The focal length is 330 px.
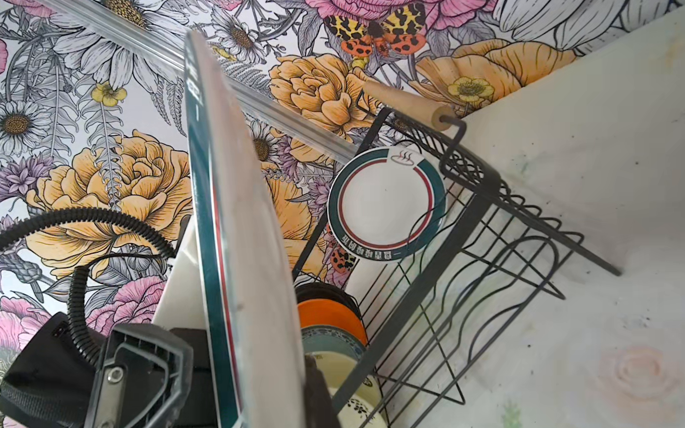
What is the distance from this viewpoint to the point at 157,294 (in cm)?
66.7

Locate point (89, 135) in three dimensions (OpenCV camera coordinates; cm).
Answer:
(-55.3, -16.0, 64.4)

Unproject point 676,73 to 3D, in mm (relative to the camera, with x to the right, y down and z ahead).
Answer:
(289, -118, 341)

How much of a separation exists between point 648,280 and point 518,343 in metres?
0.116

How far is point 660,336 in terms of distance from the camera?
0.277 m

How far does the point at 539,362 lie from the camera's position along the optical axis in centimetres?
34.0

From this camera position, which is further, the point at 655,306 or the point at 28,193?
the point at 28,193

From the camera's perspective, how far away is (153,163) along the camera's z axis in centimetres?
69.2

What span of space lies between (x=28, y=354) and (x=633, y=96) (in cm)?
54.7

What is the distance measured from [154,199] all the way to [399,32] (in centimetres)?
57.7

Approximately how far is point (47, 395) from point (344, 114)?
670mm

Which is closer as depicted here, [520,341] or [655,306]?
[655,306]

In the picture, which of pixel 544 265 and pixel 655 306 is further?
pixel 544 265

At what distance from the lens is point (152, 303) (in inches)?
26.03

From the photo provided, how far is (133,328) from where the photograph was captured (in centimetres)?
15.0

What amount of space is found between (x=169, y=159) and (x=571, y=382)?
29.24 inches

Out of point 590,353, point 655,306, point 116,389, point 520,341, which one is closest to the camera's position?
point 116,389

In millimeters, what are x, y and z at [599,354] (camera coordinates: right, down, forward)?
(198, 102, 303)

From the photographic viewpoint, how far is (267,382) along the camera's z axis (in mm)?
63

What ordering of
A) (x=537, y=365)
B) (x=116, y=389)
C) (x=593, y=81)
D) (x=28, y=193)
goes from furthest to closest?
(x=28, y=193) → (x=593, y=81) → (x=537, y=365) → (x=116, y=389)

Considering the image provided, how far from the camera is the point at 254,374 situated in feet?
0.206

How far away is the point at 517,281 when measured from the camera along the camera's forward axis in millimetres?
394

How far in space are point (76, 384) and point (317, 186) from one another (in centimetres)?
67.6
